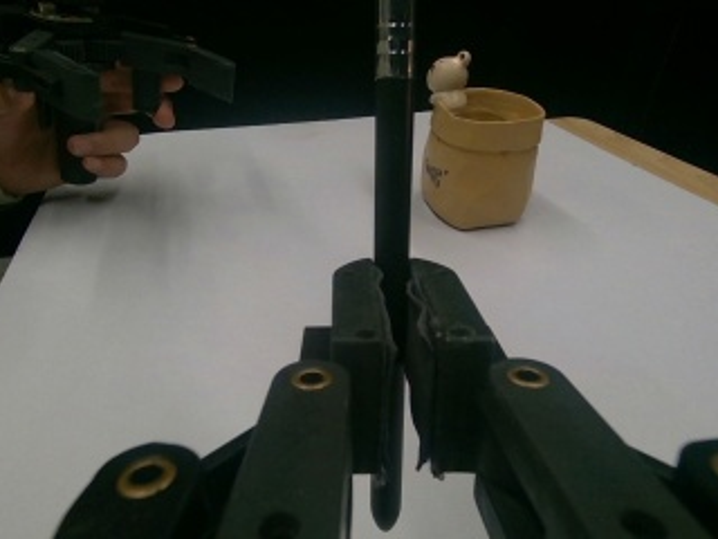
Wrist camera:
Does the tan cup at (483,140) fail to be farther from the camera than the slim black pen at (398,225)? no
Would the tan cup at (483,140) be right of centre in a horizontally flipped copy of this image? no
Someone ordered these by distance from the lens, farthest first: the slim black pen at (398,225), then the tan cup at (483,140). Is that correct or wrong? wrong
